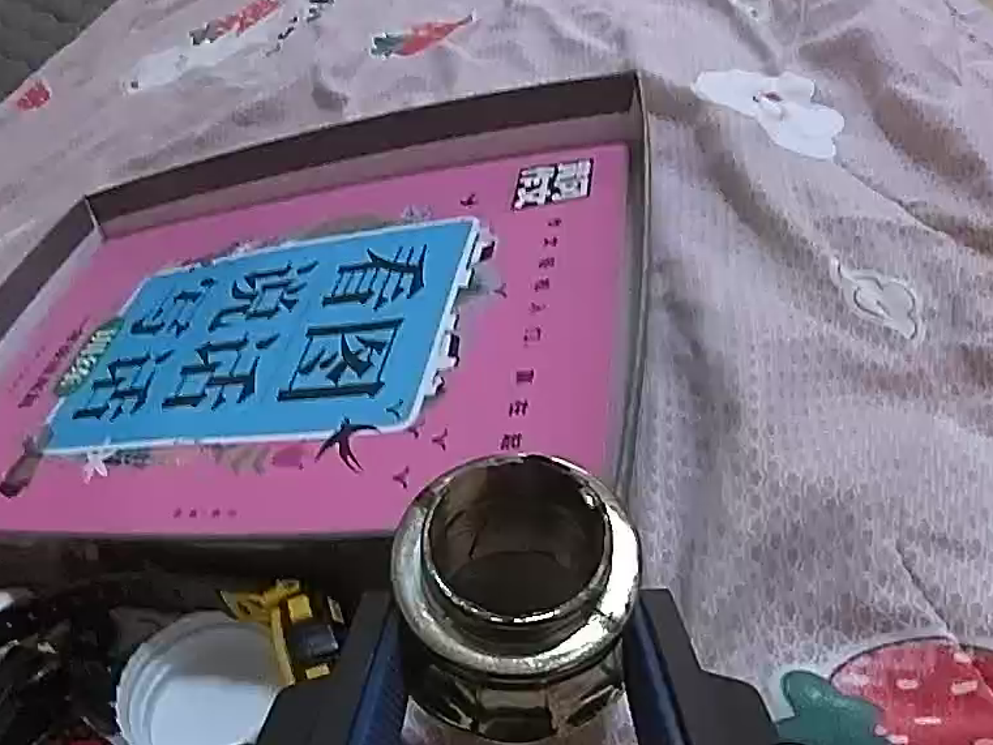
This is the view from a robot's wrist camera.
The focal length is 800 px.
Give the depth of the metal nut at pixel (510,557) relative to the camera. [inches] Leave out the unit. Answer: 5.0
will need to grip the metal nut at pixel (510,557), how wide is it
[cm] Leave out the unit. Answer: 3.3
